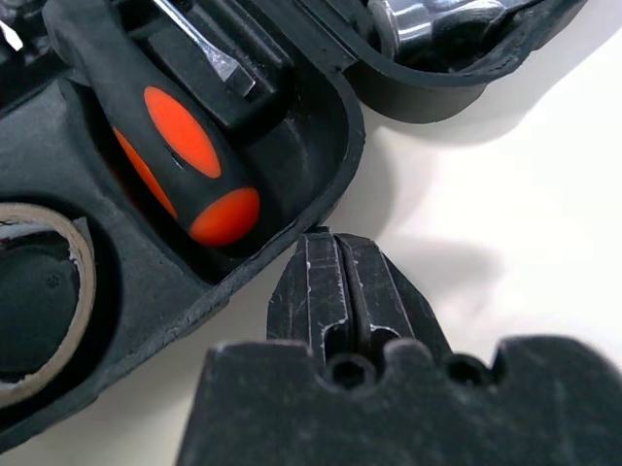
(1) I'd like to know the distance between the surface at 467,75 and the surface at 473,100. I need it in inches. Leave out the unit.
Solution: 0.8
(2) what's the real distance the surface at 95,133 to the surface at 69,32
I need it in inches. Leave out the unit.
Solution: 1.2
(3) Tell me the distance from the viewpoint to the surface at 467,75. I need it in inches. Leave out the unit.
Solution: 4.4
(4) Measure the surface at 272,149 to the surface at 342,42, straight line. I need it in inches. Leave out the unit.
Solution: 1.6
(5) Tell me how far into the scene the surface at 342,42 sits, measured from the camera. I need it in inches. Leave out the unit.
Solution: 4.6
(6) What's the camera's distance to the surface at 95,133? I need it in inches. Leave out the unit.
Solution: 5.1
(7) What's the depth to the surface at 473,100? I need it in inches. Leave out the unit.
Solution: 5.1
